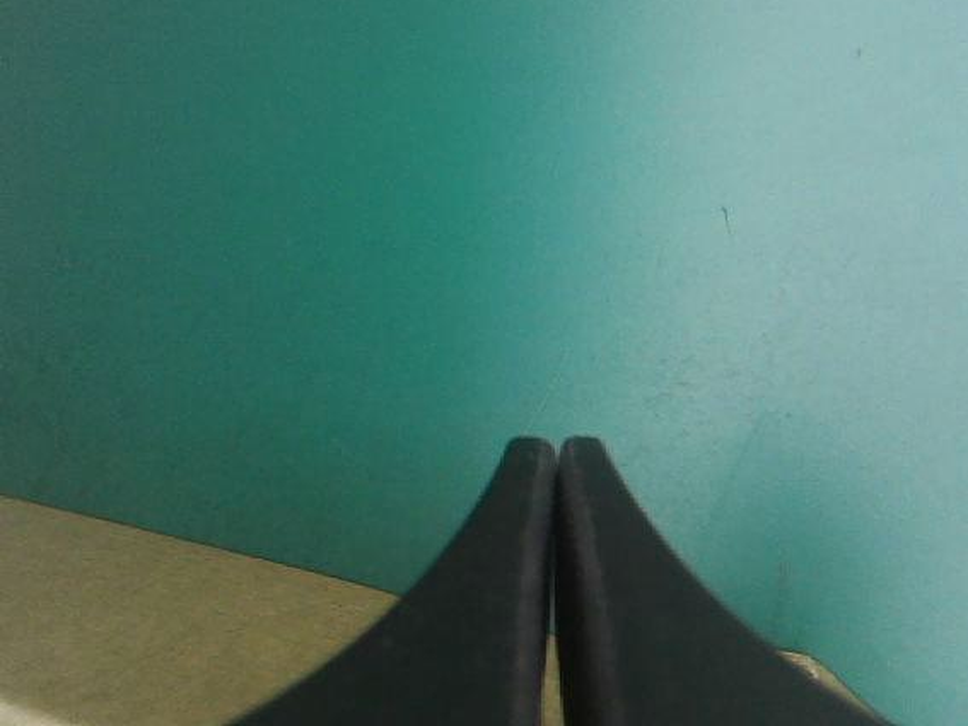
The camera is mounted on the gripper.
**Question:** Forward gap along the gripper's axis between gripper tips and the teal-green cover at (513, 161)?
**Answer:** about 28.6 cm

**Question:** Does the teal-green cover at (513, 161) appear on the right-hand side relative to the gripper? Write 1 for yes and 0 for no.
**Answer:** 0

